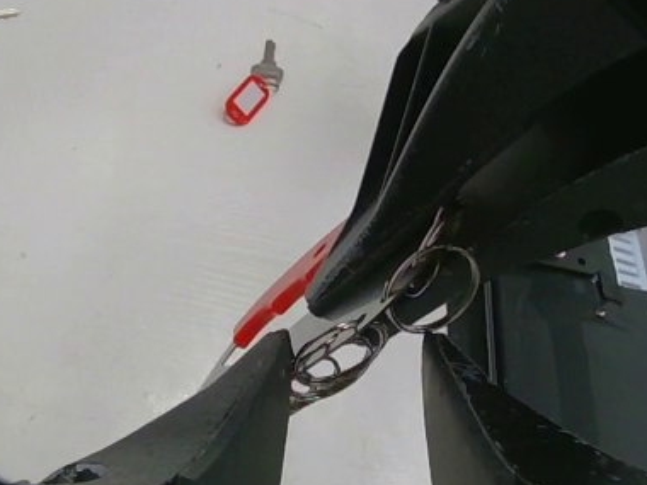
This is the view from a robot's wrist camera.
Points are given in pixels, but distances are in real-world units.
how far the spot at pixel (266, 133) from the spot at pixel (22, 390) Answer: about 9 inches
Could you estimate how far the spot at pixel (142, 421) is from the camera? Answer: about 14 inches
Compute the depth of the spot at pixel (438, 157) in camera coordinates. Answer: about 6 inches
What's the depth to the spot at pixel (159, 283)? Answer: about 16 inches
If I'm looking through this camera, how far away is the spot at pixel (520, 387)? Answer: about 16 inches
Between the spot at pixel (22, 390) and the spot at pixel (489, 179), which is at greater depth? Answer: the spot at pixel (22, 390)
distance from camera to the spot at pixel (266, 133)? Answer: about 19 inches
